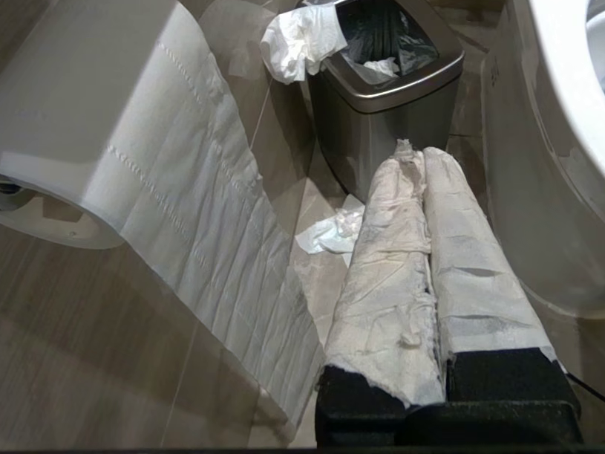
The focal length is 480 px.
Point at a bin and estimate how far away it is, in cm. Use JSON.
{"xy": [372, 111], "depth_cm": 62.5}
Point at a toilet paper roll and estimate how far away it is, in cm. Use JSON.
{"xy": [105, 124], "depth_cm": 17.9}
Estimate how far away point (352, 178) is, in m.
0.803
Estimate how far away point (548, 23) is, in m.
0.488
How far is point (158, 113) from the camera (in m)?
0.202
